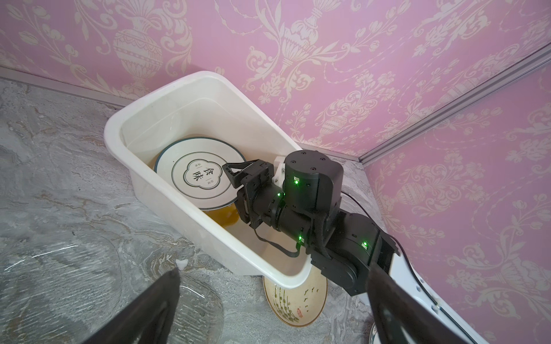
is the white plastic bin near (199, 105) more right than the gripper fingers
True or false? false
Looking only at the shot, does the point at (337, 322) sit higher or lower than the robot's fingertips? lower
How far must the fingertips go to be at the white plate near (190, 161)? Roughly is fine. 37 centimeters
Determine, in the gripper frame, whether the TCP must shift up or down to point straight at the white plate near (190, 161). down
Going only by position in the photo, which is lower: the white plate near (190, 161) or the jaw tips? the jaw tips
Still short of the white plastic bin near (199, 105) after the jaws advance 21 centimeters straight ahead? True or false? true
